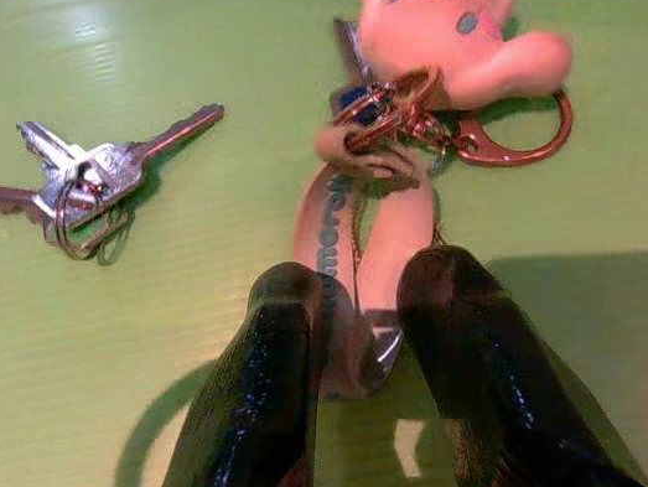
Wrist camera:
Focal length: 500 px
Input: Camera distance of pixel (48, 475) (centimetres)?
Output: 11.1 cm
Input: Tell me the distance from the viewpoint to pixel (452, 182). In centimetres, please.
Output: 12.7 cm
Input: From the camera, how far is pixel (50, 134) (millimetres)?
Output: 147 mm
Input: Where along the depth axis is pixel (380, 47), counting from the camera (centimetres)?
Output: 12.4 cm
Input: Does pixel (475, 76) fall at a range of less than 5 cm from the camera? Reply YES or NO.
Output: NO
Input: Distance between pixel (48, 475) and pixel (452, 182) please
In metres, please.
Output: 0.117 m
